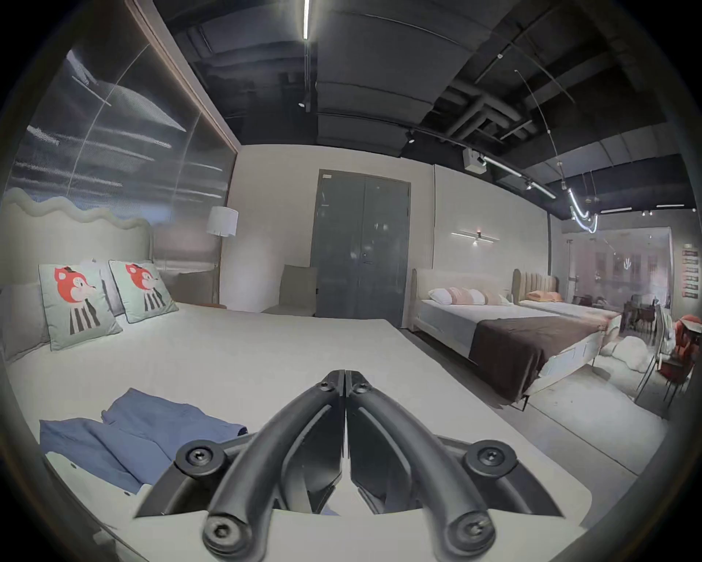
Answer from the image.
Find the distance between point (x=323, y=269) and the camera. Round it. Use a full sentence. The distance from the camera to point (x=323, y=269) is 296 centimetres.
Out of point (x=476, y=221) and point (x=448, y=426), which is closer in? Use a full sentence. Of point (x=476, y=221) and point (x=448, y=426), the one in front from the camera's view is point (x=448, y=426).
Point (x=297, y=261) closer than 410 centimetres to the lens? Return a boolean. true
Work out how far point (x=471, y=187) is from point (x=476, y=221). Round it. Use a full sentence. Going straight from point (x=471, y=187) to point (x=476, y=221) covers 67 centimetres.
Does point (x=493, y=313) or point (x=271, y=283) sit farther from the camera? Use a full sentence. Of point (x=493, y=313) and point (x=271, y=283), the camera is farther from point (x=271, y=283).
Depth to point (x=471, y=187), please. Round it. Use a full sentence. The camera sees point (x=471, y=187) at a depth of 316 centimetres.
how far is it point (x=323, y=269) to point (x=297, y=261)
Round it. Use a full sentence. The straight-line distance between point (x=323, y=269) and point (x=297, y=261) is 39 centimetres.
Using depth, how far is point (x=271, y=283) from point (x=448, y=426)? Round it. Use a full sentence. The real-world distance between point (x=271, y=283) and point (x=448, y=426) is approximately 284 centimetres.
